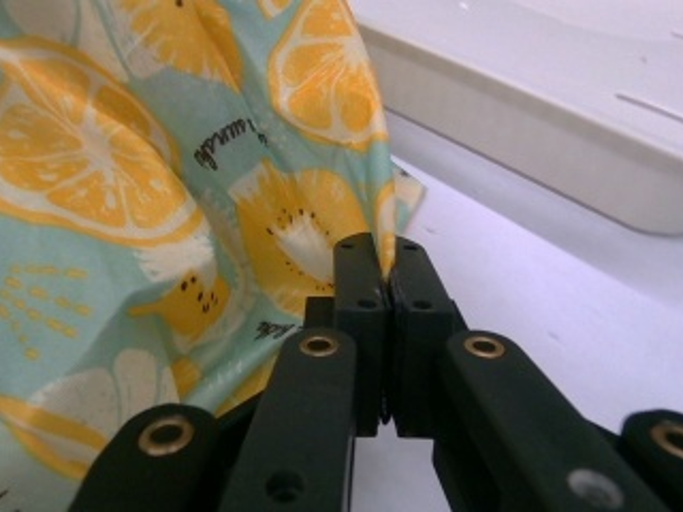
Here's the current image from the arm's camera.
The distance from the camera to the point at (442, 158) is 193mm.
The point at (466, 22) is at a depth of 251mm.
The distance from the camera to the point at (462, 43) is 239mm.
